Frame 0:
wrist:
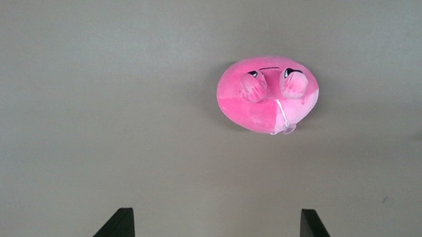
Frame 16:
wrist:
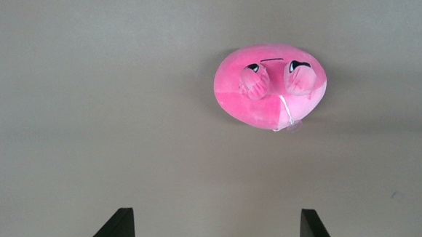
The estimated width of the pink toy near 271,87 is 180 mm.
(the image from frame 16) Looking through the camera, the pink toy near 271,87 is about 417 mm away.
